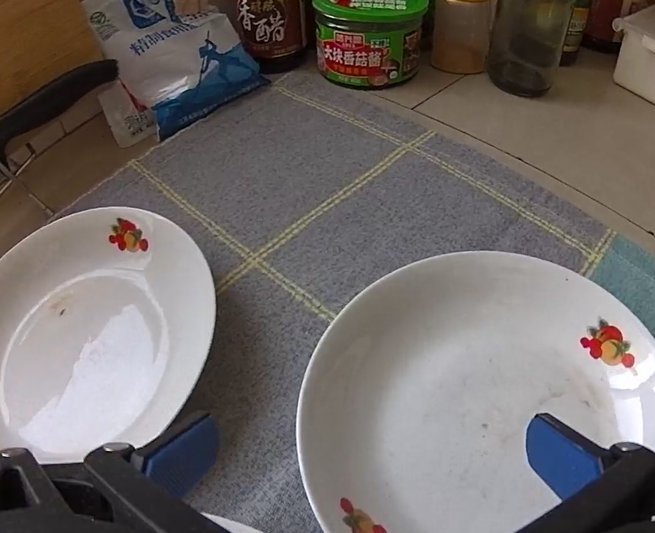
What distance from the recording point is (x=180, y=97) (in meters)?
0.37

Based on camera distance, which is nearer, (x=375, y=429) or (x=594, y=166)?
(x=375, y=429)

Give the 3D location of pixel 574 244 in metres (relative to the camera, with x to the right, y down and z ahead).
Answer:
(0.158, -0.016, 0.277)

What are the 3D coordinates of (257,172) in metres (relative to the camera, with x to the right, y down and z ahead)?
(-0.051, -0.068, 0.338)

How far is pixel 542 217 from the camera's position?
0.29 m

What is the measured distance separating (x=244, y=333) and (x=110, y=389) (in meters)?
0.08

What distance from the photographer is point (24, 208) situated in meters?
0.34

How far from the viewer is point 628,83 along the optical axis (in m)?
0.41

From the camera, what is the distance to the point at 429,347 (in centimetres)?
22.9

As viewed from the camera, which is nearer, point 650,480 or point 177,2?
point 650,480

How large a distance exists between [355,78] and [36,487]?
1.303 feet

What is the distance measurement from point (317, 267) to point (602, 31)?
1.547ft

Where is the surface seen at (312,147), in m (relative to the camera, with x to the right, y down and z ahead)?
(-0.012, -0.089, 0.352)

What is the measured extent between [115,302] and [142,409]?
73 millimetres

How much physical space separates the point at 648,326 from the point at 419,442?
0.528 ft

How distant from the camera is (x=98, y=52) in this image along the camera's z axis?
339 millimetres

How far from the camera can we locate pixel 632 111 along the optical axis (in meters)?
0.39

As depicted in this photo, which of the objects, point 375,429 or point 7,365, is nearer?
point 375,429

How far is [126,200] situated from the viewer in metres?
0.33

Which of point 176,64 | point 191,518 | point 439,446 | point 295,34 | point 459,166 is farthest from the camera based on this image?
point 295,34

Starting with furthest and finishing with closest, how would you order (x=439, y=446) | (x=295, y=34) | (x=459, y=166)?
(x=295, y=34)
(x=459, y=166)
(x=439, y=446)

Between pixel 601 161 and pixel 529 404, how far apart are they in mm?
236

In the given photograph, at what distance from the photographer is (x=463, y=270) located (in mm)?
234
